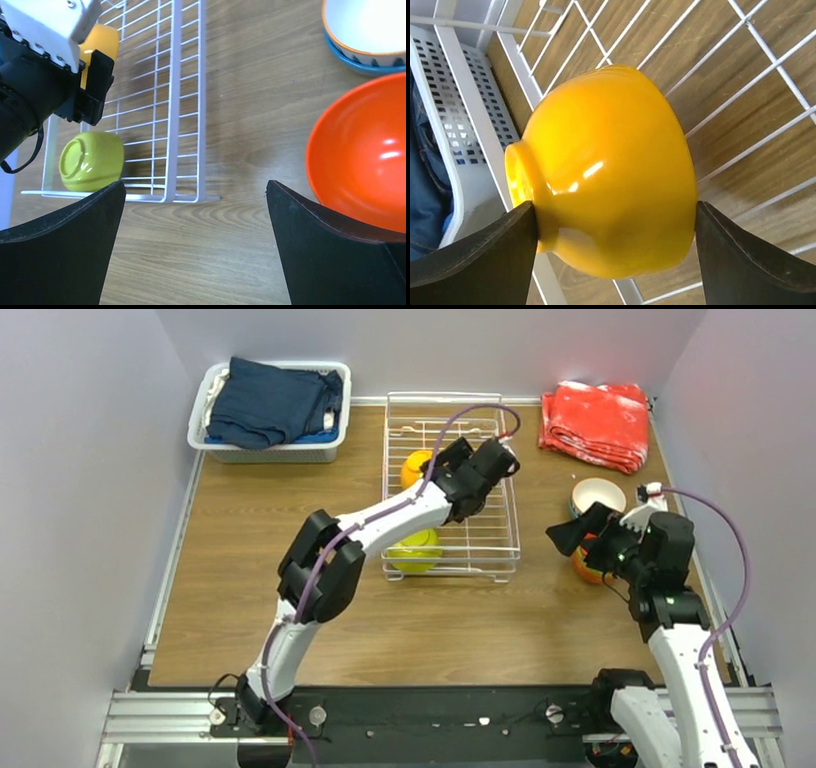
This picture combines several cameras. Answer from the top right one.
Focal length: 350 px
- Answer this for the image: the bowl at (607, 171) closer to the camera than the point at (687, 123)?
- Yep
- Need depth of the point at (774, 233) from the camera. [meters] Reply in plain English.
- From the viewpoint of this photo, the point at (774, 233) is 0.21 m away.
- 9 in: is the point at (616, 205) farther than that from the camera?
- Nope
